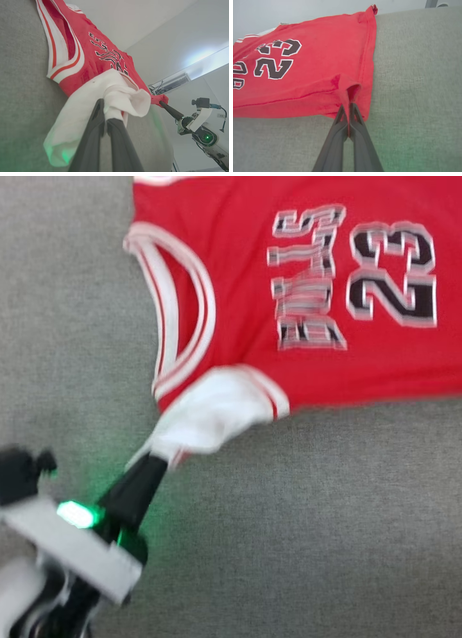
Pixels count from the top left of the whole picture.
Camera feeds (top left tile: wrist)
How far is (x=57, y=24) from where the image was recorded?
0.637ft

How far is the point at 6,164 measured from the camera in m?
0.08

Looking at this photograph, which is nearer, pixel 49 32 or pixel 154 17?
pixel 49 32

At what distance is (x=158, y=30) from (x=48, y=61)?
2.302ft

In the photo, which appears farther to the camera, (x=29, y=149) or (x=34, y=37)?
(x=34, y=37)

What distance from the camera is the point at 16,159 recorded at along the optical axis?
0.08m

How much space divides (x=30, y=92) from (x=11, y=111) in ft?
0.08

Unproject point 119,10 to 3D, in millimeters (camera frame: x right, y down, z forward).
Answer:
(23, -327, 492)

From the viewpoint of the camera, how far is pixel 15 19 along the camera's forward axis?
134 millimetres

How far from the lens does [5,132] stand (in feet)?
0.28

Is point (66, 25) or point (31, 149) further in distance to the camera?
point (66, 25)

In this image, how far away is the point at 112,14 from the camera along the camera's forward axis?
496 millimetres

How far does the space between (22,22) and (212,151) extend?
541 mm

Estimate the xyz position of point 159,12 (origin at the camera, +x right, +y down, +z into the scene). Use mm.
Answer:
(221, -364, 569)

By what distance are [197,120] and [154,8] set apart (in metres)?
0.51

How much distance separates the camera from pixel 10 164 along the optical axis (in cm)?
8.0

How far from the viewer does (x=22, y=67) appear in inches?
4.52

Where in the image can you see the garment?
(97, 62)
